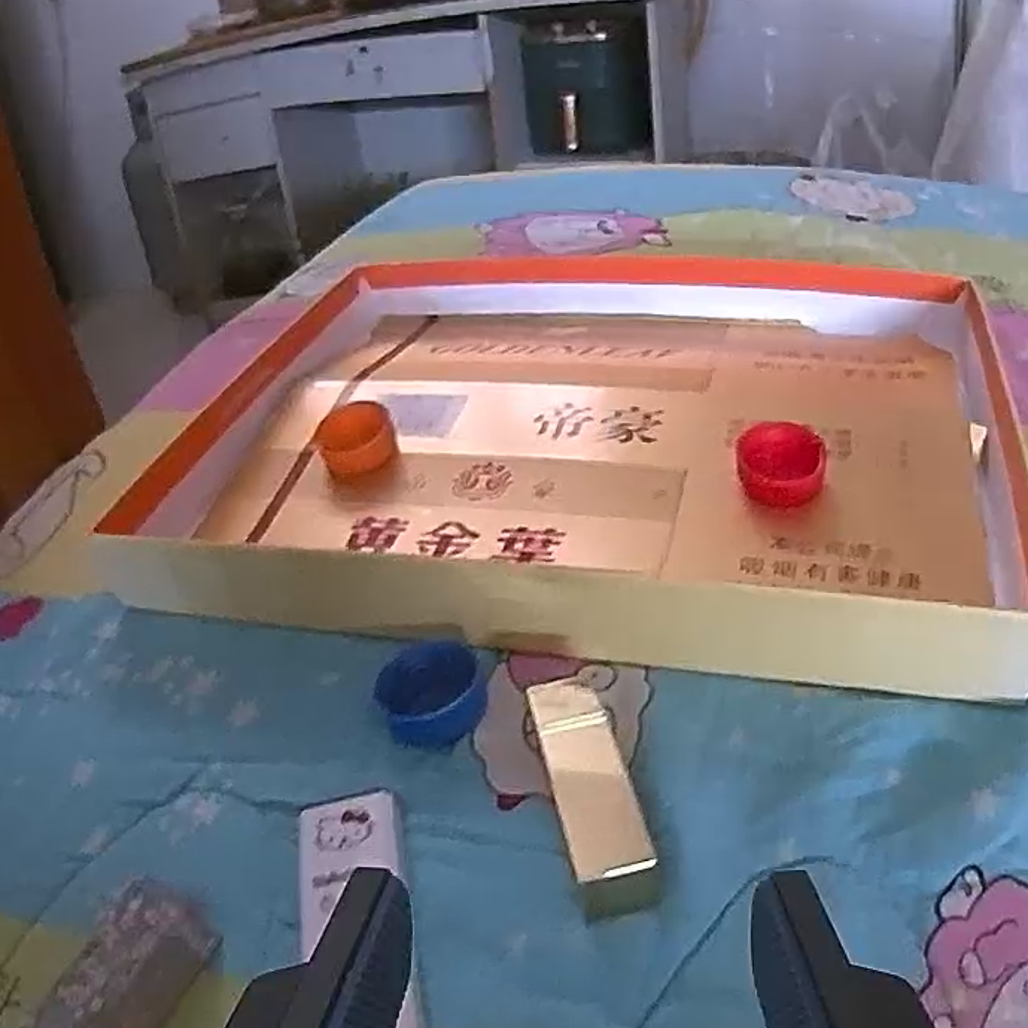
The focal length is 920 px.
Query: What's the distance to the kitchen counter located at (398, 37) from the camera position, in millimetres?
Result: roughly 1469 mm
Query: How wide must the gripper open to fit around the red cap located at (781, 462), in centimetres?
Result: roughly 3.2 cm
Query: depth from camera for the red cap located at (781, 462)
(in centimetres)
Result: roughly 30.7 cm
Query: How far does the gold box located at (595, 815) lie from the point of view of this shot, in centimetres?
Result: roughly 20.4 cm
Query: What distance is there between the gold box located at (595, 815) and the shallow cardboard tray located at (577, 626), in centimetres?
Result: roughly 6.5 cm
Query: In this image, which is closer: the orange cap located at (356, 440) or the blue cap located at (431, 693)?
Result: the blue cap
